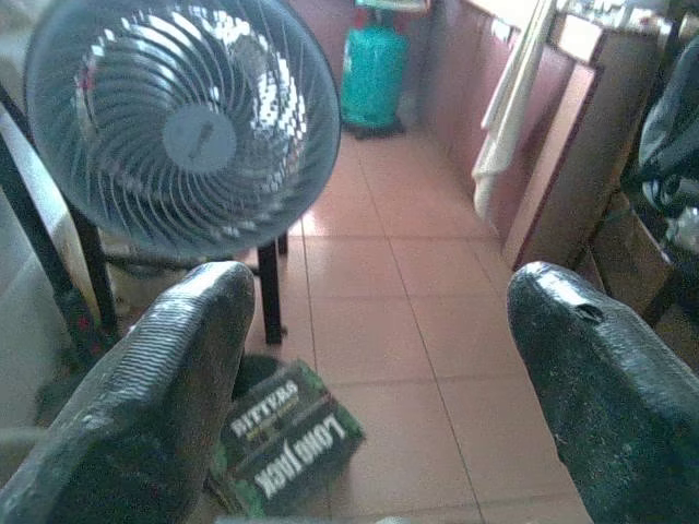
Q: Camera-to-point at <167, 150> range, in mm? Number only.
A: 362
Q: What's the straight distance from the point at <161, 147> over to the point at <60, 155>, in mm? Number only.
A: 78
Q: Guess how far the point at <60, 155> is from the lens. In mm, please. Number only.
A: 353
Q: distance camera the point at <288, 138>
In mm, please. Number only.
A: 397
Q: Is the point at <273, 336> or the point at <161, 147> the nearer one?
A: point at <161, 147>
Q: How far is the point at <223, 242> to the point at <288, 138>, in mm? Number only.
A: 115
